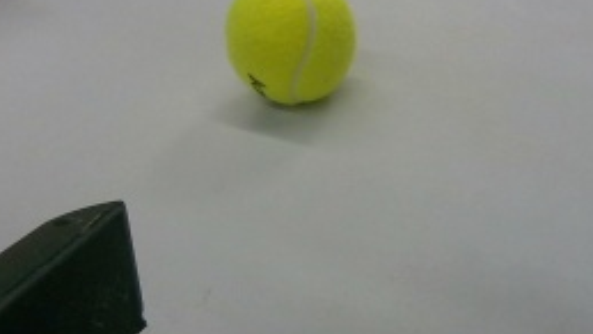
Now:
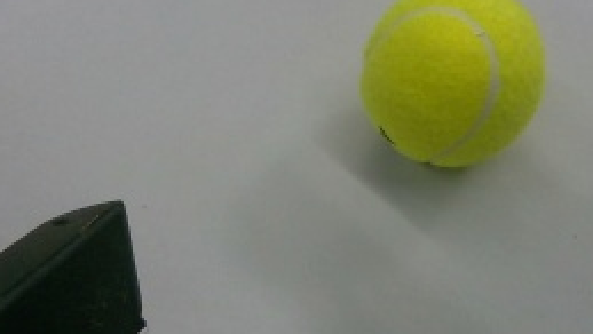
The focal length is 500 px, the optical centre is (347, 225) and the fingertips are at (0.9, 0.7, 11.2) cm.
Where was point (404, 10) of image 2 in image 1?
out of view
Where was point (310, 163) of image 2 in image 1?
[204, 128]
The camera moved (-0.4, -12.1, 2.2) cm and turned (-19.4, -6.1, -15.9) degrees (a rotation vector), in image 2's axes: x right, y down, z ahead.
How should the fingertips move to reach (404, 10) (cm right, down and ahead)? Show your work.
Same point in image 1: out of view, so can't triangulate
Depth by eye ≈ 16.7 cm
Right of the camera = (x − centre x) × depth ÷ focal length = (404 − 347) × 16.7 ÷ 500 = 1.9 cm
Down from the camera = (y − centre y) × depth ÷ focal length = (10 − 225) × 16.7 ÷ 500 = -7.2 cm
From the fingertips = (right, down, depth) − fingertips = (1.9, -7.2, 16.7) − (0.9, 0.7, 11.2) = (1.0, -7.9, 5.5) cm
Between the fingers? no
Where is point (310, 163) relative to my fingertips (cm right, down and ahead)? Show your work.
Same point in image 1: (204, 128)
Lens distortion: small
Corrected for the turn = (204, 128) rotated by (19.4, 6.1, 15.9) degrees = (304, -96)
Parallax in y = -96 − 163 = -259 px
Pixels from centre = -96 − 225 = -321 px
Depth = (focal length × move down − pixels from centre × move ahead) ÷ parallax = (500 × (-12.1) − (-321) × 2.2) ÷ (-259) = (-6050 − (-706.2)) ÷ (-259) = -5343.8 ÷ (-259) = 20.6 cm
Right of the camera = (x − centre x) × depth ÷ focal length = (310 − 347) × 20.6 ÷ 500 = -1.5 cm
Down from the camera = (y − centre y) × depth ÷ focal length = (163 − 225) × 20.6 ÷ 500 = -2.6 cm
From the fingertips = (right, down, depth) − fingertips = (-1.5, -2.6, 20.6) − (0.9, 0.7, 11.2) = (-2.4, -3.3, 9.4) cm
Between the fingers? no
